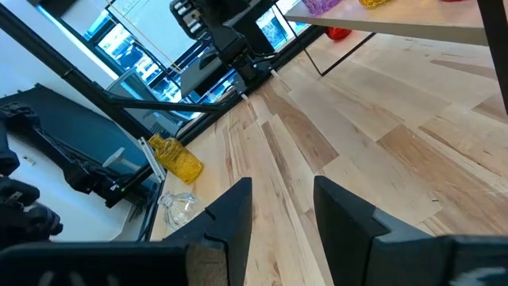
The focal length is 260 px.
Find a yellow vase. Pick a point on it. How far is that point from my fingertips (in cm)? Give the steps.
Where the fingertips would meet: pixel (284, 187), depth ~ 10.9 cm
Yellow vase: pixel (175, 157), depth ~ 56.8 cm
Forward = object depth - fingertip depth = 56.8 - 10.9 = 45.9 cm
Right of the fingertips ~ -19.5 cm
Down from the fingertips ~ 1.2 cm
Straight-line distance = sqrt(forward**2 + right**2 + down**2) = sqrt(45.9**2 + (-19.5)**2 + 1.2**2) = 49.9 cm
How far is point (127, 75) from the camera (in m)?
1.832
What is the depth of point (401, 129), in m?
0.312
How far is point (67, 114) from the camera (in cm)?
295.2
